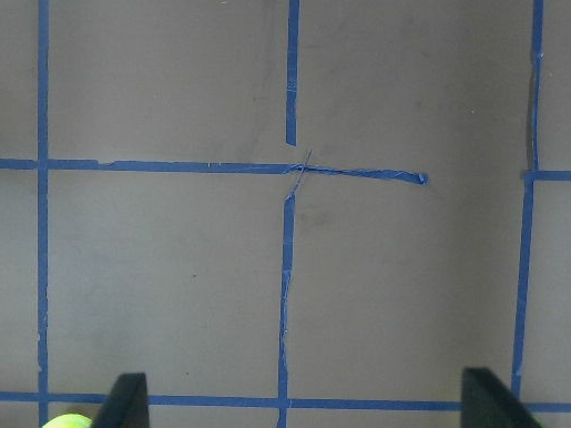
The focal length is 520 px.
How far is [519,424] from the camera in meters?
0.118

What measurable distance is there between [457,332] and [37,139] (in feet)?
1.510

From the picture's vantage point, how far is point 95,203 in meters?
0.501

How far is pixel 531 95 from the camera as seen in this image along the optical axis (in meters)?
0.509

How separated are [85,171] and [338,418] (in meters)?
0.357

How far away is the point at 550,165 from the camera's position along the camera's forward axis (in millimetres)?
517

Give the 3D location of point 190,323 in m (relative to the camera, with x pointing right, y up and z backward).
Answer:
(-0.096, -0.110, -0.519)

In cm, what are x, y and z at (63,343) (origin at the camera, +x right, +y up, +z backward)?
(-22.4, -13.1, -51.5)

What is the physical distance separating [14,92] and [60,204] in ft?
0.384

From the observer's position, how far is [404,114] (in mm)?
505

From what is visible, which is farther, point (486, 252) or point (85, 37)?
point (486, 252)

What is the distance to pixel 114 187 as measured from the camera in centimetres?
50.0

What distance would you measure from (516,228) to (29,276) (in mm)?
488

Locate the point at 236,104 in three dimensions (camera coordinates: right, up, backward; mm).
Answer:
(-48, 106, -497)

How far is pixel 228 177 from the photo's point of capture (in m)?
0.504

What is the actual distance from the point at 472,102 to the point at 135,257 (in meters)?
0.365

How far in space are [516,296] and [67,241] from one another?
0.453 meters

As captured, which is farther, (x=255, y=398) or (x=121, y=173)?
(x=255, y=398)

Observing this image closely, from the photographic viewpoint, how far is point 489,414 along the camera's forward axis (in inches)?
5.16

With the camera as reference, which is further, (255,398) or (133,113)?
(255,398)

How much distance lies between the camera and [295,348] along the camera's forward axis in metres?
0.527
